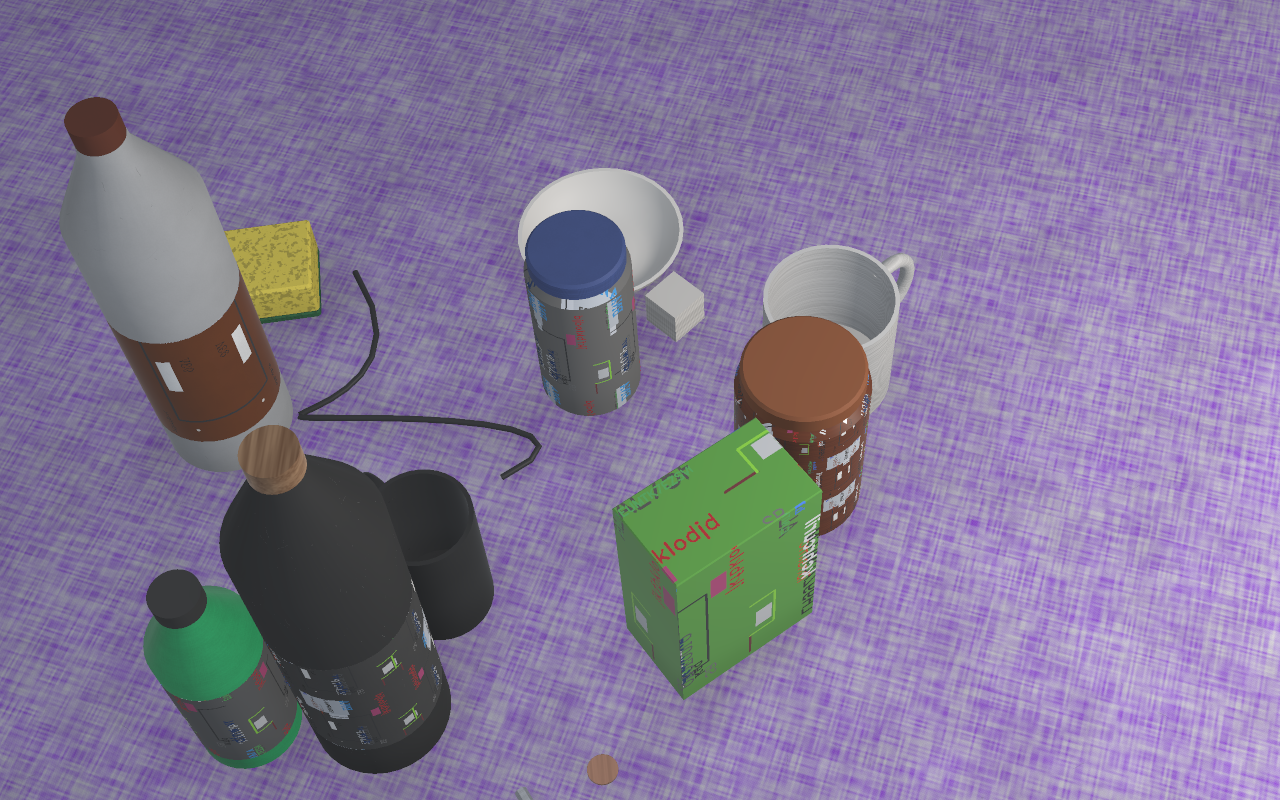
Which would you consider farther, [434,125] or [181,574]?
[434,125]

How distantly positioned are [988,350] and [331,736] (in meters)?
0.528

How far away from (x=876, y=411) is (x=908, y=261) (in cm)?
10.6

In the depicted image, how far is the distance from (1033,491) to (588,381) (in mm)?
308

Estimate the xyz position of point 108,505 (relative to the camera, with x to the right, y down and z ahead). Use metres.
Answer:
(-0.366, 0.073, 1.162)

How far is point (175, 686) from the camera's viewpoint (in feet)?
3.118

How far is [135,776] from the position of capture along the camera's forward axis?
3.454 ft

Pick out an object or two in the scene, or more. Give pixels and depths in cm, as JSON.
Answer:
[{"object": "jar", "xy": [583, 311], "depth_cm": 107.4}, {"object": "bottle", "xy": [169, 288], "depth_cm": 100.4}]

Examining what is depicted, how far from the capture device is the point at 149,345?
1.046m

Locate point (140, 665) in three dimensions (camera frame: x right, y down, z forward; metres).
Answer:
(-0.324, 0.172, 1.095)

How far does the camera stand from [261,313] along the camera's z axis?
1230mm

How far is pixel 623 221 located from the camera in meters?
1.273

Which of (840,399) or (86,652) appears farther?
(86,652)

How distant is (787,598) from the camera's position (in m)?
1.047

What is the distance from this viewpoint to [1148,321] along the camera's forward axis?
120.5cm

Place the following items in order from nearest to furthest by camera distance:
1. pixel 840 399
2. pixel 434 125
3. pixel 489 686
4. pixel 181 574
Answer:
1. pixel 181 574
2. pixel 840 399
3. pixel 489 686
4. pixel 434 125

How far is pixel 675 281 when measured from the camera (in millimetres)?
1208

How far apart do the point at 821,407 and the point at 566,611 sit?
227 millimetres
